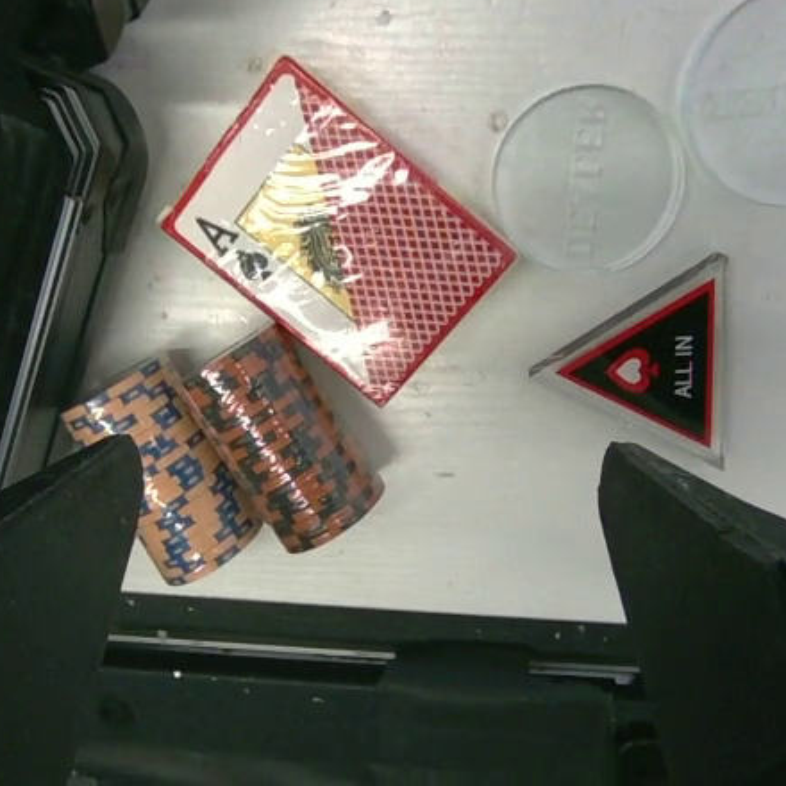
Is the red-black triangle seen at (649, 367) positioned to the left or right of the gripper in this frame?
right
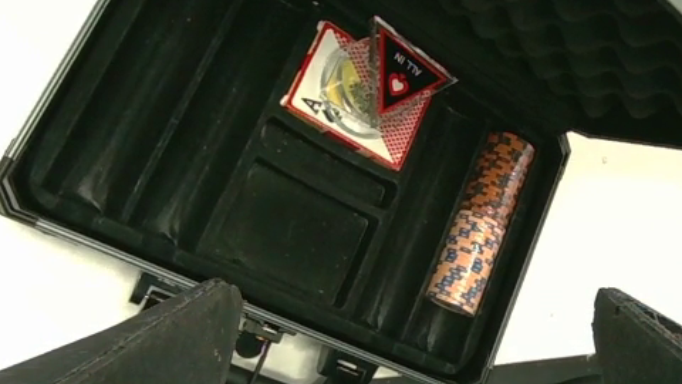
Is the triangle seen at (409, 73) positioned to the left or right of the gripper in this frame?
left
